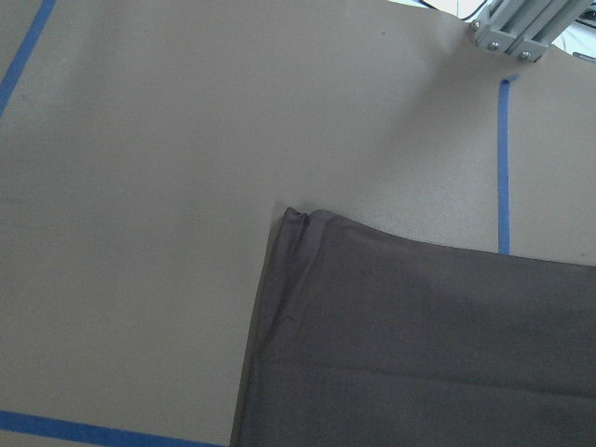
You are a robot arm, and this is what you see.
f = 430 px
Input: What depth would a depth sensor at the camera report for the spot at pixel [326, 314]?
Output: 30.7 cm
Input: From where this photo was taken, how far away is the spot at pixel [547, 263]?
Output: 35.5 cm
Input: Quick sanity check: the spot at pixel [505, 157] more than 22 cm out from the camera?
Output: yes
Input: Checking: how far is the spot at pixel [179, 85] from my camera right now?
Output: 34.5 cm
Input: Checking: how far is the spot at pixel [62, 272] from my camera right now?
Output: 28.4 cm
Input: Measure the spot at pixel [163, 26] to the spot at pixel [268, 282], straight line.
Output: 23.2 cm
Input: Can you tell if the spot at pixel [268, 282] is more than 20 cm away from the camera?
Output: yes
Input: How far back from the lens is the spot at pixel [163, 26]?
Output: 36.0 cm
